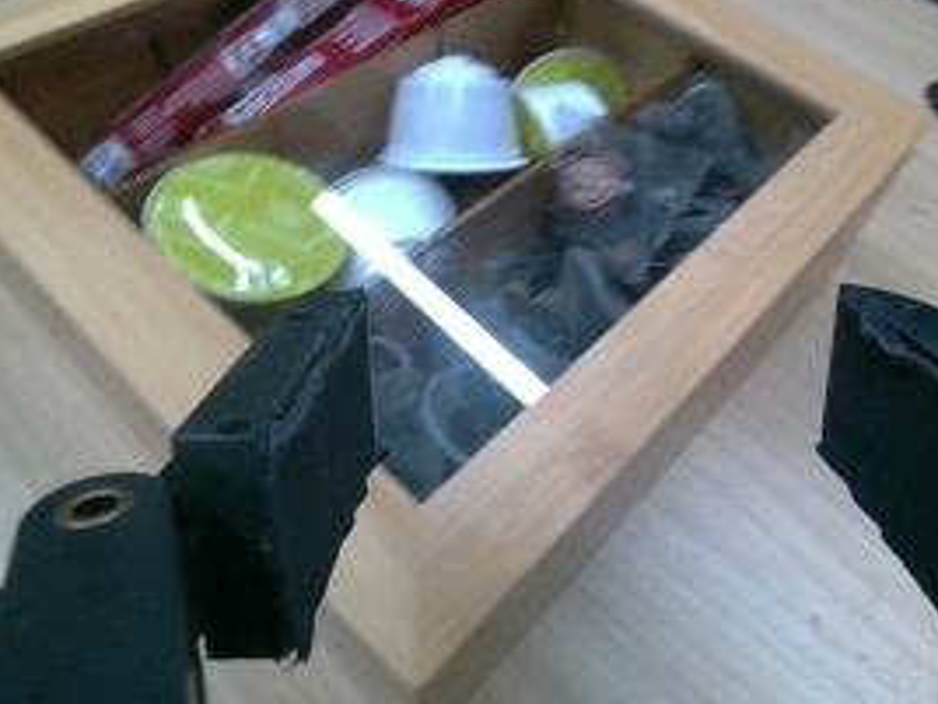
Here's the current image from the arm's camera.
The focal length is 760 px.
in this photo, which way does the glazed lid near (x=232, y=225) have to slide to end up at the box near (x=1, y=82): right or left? left
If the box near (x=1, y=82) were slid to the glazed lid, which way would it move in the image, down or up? down
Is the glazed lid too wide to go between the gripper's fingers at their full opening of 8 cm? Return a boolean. False
